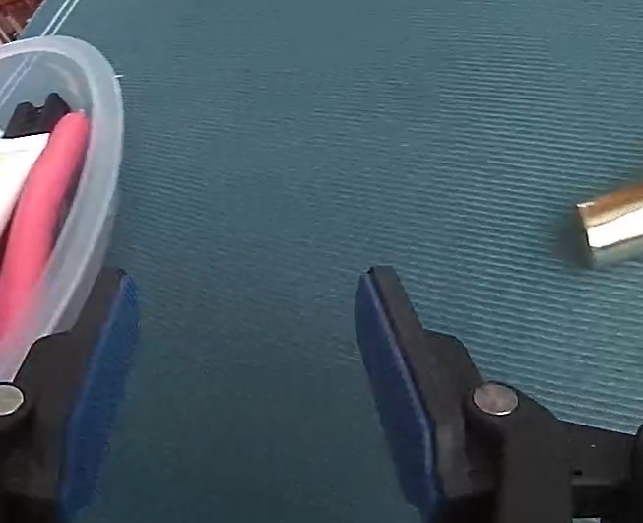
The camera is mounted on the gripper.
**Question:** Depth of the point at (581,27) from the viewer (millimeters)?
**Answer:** 190

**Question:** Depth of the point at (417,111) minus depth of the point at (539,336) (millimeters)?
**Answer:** 49

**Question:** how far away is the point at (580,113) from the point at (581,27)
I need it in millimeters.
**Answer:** 40

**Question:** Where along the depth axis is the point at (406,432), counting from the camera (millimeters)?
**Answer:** 87

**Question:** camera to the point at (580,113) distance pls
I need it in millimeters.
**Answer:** 175

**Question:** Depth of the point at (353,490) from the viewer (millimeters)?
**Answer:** 145

